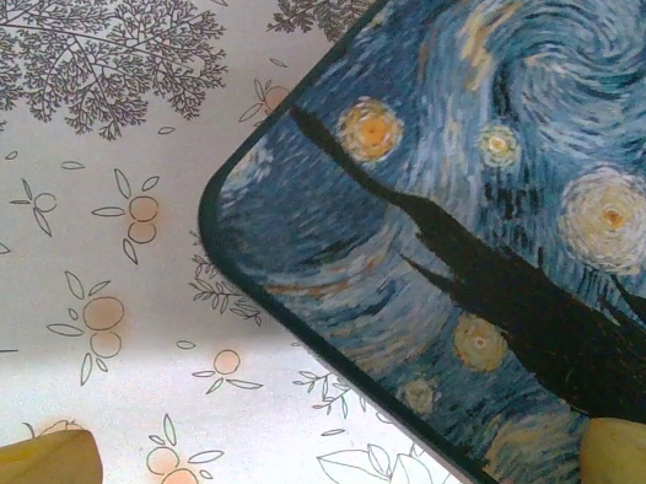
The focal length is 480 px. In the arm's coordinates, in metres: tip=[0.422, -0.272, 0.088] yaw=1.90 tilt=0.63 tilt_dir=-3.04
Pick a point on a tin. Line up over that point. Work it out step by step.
Tin: at (484, 225)
Going straight down, the gripper lands at: (304, 410)
Gap right in the picture: about 0.030 m
Gap up in the picture: about 0.044 m
Picture right, in the arm's axes = (cos(yaw), sin(yaw)) = (cos(1.90), sin(1.90)) = (-0.323, 0.946)
Picture up, in the arm's axes = (-sin(yaw), cos(yaw)) = (-0.946, -0.323)
Move = gap right * picture right + gap up * picture up = 0.030 * (-0.323, 0.946) + 0.044 * (-0.946, -0.323) = (-0.051, 0.014) m
New position = tip + move = (0.422, -0.272) + (-0.051, 0.014) = (0.371, -0.258) m
Distance to move = sqrt((-0.051)^2 + 0.014^2) = 0.053 m
Already lined up (within 0.02 m)? 0.053 >= 0.02, so no
